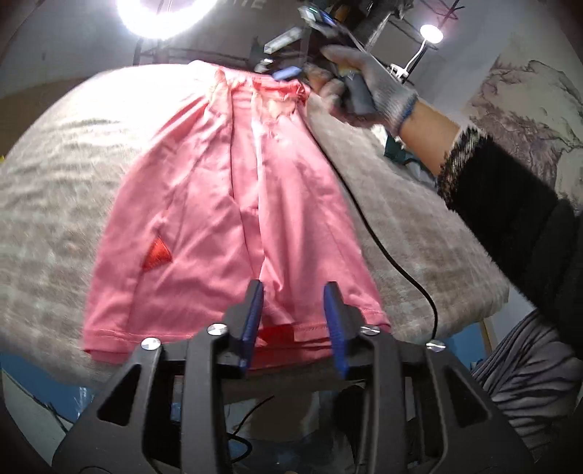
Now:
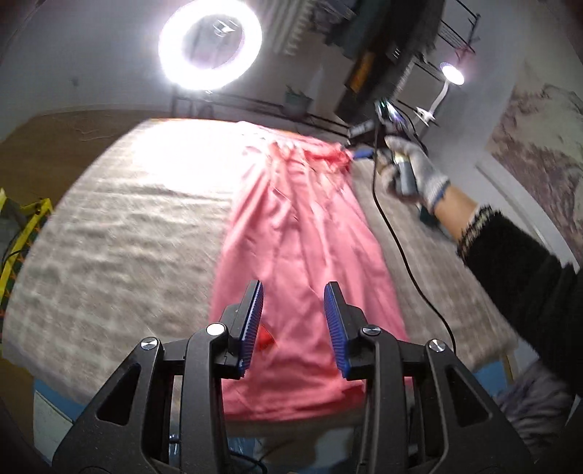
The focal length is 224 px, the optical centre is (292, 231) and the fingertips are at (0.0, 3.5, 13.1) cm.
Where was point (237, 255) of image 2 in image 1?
[147, 162]
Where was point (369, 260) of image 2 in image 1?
[314, 175]
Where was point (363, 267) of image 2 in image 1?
[305, 181]
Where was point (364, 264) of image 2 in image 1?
[308, 179]
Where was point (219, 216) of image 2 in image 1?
[146, 135]
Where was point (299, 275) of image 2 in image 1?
[218, 184]
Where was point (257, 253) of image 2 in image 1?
[174, 163]
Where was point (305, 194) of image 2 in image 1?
[247, 116]
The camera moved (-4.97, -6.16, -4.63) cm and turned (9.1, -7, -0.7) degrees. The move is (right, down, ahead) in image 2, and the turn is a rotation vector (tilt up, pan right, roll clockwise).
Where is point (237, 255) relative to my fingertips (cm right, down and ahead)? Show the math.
In image 1: (147, 162)
Lens distortion: too large to triangulate
Depth ≈ 23.9 cm
Right of the camera ≈ -6.0 cm
Down from the camera ≈ 2.7 cm
Offset = (right, down, depth) - fingertips = (-6.0, 2.7, 23.9) - (0.0, 3.5, 13.1) = (-6.0, -0.8, 10.8) cm
Would the fingertips close on that exact spot? no
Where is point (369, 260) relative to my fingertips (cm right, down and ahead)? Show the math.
In image 1: (314, 175)
Lens distortion: small
Without the rotation = (314, 175) rotated by (-9.1, 7, 0.7) degrees = (342, 211)
Shift in y = 211 - 260 = -49 px
Pixels from centre = 211 - 231 = -20 px
Depth = (focal length × move down - pixels from centre × move ahead) / shift = (224 × (-6.16) - (-20) × (-4.63)) / (-49) = (-1379.84 - 92.6) / (-49) = -1472.44 / (-49) = 30.0 cm
Right of the camera ≈ 10.9 cm
Down from the camera ≈ 4.0 cm
Offset = (right, down, depth) - fingertips = (10.9, 4.0, 30.0) - (0.0, 3.5, 13.1) = (10.9, 0.5, 16.9) cm
Would the fingertips close on that exact spot? no
